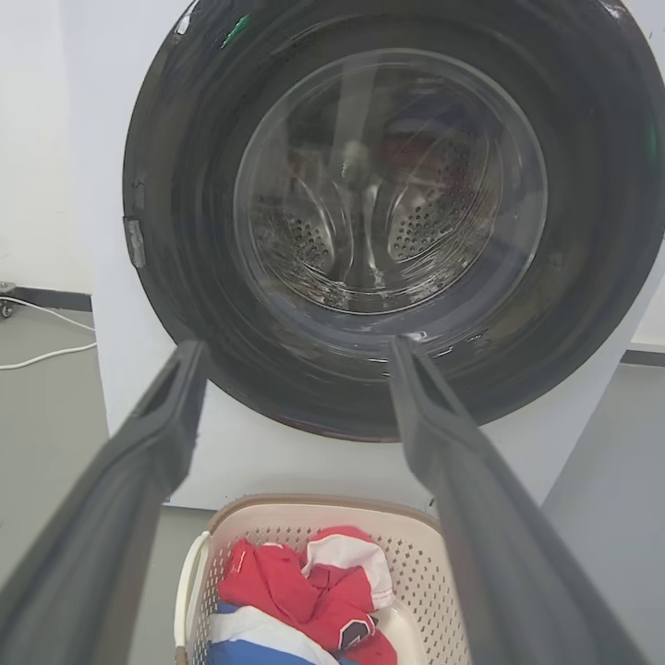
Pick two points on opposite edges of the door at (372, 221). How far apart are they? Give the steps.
True size: about 48.8 cm
Opposite edges: (123, 221), (664, 221)
Apparent size = 664 - 123 = 541 px
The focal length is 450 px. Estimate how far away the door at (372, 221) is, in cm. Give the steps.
Distance = focal length * true size / apparent size = 450 * 48.8 / 541 = 40.6 cm
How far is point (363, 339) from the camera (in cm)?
53.1
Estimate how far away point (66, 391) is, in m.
0.900
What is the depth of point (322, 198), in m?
0.478
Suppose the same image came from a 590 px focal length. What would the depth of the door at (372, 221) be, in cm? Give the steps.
Distance = focal length * true size / apparent size = 590 * 48.8 / 541 = 53.2 cm
